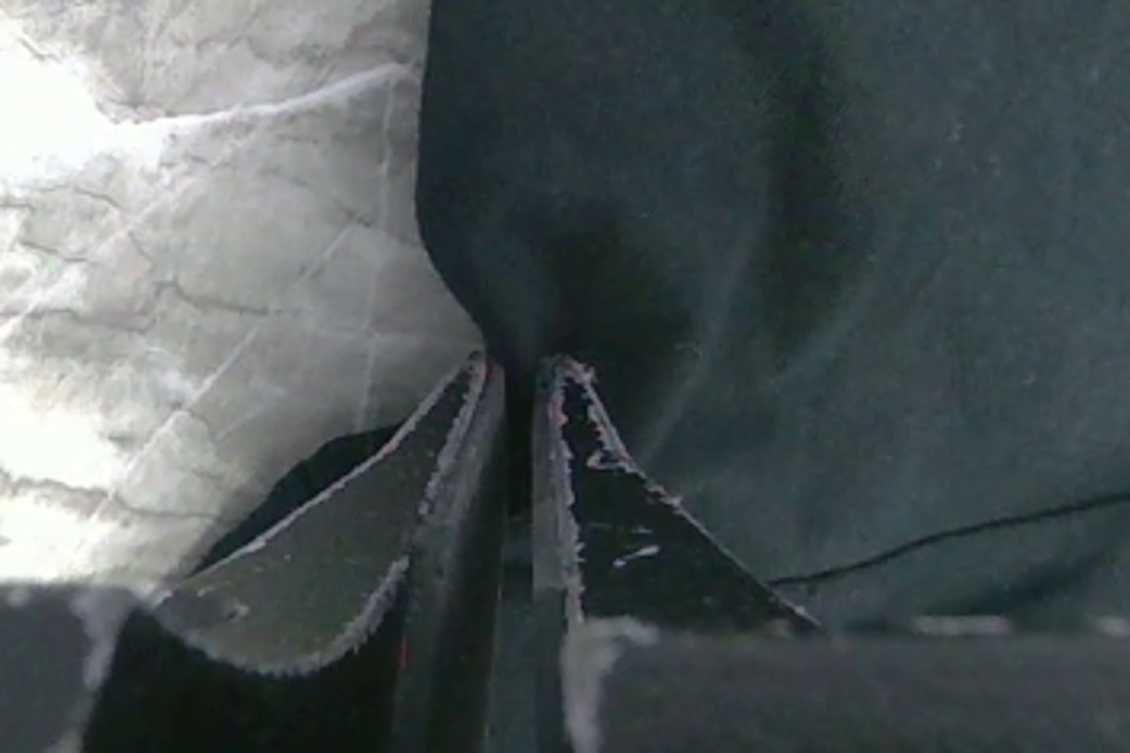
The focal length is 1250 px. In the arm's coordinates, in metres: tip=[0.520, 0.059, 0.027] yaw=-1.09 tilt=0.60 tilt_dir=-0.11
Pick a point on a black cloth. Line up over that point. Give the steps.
Black cloth: at (1010, 74)
Spot straight below the gripper: (495, 346)
Offset right in the image ~ 0.072 m
Offset up in the image ~ 0.029 m
Image right, in the arm's axes = (cos(yaw), sin(yaw)) = (cos(-1.09), sin(-1.09)) = (0.462, -0.887)
Image up, in the arm's axes = (-sin(yaw), cos(yaw)) = (0.887, 0.462)
Move = offset right * image right + offset up * image up = 0.072 * (0.462, -0.887) + 0.029 * (0.887, 0.462) = (0.059, -0.050) m
New position = tip + move = (0.520, 0.059) + (0.059, -0.050) = (0.579, 0.009) m
Length of the move = sqrt(0.059**2 + (-0.050)**2) = 0.077 m
Lined up before the move (within 0.02 m)? 0.077 >= 0.02, so no
